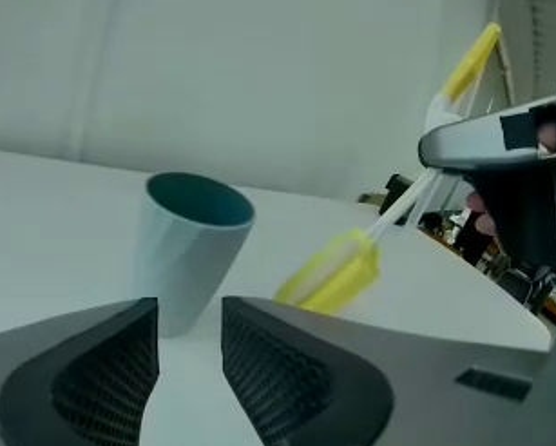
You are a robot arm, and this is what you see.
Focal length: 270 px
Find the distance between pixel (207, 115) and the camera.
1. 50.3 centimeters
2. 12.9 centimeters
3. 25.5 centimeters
1
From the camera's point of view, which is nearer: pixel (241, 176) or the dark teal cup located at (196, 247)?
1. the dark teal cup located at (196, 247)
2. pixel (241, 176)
1
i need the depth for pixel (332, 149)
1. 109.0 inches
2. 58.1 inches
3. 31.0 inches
3
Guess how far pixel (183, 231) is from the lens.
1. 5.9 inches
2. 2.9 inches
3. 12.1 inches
1
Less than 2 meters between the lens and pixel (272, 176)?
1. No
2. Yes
2
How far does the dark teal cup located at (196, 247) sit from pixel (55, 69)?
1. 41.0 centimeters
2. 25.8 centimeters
1
